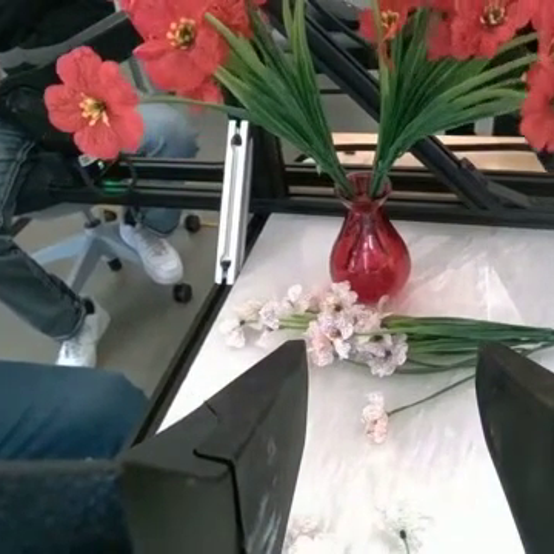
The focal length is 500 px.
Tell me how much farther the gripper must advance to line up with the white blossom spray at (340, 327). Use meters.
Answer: The white blossom spray at (340, 327) is 0.217 meters ahead.
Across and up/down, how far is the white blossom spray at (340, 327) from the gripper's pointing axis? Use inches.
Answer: The sideways and vertical offset from the gripper's axis to the white blossom spray at (340, 327) is 0.6 inches to the left and 3.8 inches down.
